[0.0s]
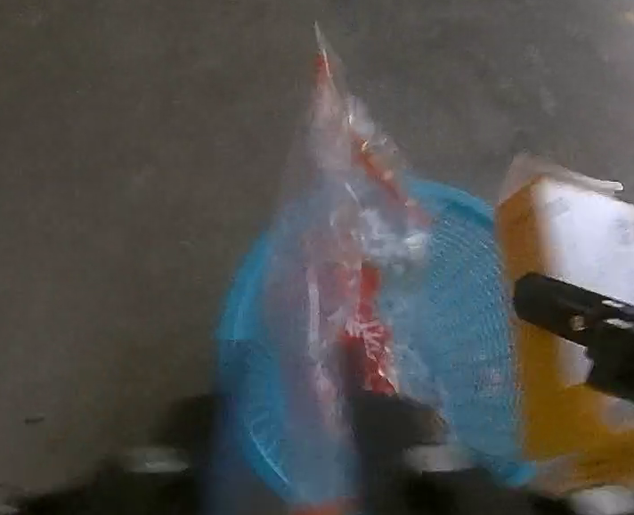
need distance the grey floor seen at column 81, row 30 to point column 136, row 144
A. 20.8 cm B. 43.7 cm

A

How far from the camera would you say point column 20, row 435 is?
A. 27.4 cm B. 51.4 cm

B

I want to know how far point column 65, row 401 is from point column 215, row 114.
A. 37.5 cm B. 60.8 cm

A

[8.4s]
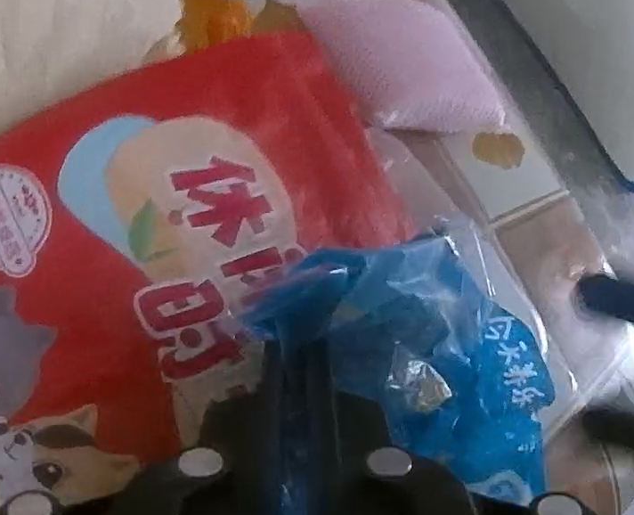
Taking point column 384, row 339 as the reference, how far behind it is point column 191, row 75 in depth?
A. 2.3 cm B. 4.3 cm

A

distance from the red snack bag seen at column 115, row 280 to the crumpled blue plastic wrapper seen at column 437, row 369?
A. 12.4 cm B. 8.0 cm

B

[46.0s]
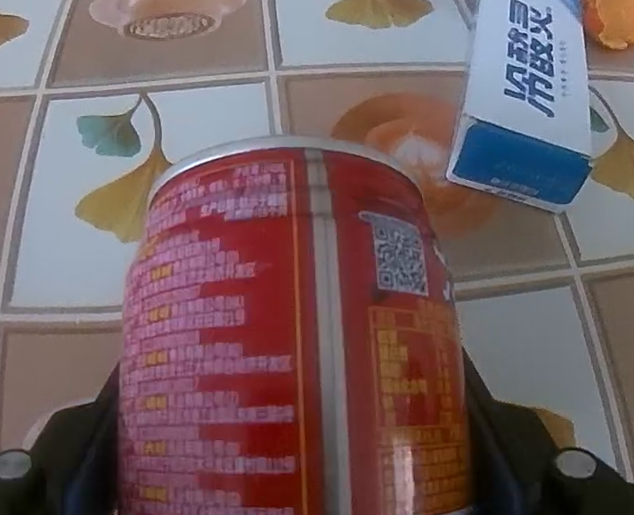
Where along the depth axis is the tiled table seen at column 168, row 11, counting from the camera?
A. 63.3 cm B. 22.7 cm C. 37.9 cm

B

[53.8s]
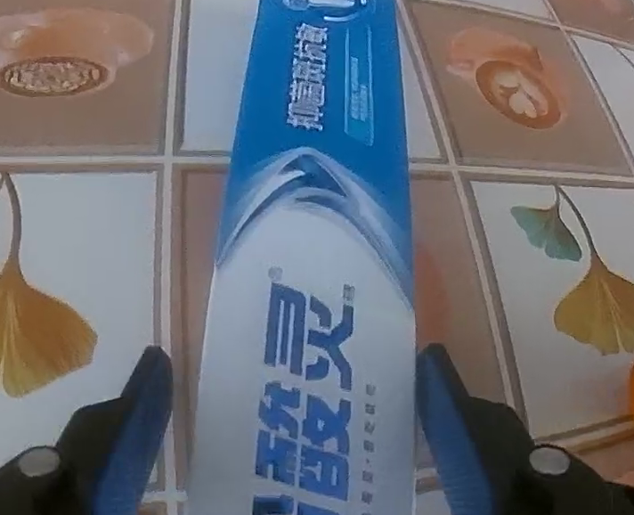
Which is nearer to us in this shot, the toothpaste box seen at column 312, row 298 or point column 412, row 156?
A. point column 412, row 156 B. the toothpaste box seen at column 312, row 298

B

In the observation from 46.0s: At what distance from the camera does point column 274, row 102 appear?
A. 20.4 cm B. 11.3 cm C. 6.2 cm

A

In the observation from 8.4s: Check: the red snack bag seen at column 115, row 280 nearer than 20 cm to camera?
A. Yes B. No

A

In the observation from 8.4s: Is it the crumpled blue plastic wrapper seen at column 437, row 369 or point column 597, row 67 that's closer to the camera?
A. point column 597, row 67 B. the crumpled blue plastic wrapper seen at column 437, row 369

B

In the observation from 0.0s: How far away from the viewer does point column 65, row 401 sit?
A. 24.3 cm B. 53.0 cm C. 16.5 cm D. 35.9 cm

B

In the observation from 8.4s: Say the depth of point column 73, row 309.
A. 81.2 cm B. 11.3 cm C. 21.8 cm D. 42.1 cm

B

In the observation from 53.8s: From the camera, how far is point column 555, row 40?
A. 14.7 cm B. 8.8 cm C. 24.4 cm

C

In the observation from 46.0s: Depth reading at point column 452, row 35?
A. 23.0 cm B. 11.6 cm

A

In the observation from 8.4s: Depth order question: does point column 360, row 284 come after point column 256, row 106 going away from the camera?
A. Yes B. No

B

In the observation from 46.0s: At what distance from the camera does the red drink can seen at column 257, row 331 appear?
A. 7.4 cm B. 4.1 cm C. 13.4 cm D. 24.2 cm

A

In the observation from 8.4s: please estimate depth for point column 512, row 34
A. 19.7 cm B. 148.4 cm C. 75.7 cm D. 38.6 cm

B

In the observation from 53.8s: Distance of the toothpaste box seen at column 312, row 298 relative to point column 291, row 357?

1.4 cm

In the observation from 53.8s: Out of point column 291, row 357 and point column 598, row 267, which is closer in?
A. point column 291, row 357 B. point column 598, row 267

A

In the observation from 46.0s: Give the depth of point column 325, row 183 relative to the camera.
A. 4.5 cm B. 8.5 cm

B

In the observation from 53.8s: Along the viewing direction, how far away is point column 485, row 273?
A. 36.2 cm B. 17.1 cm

B

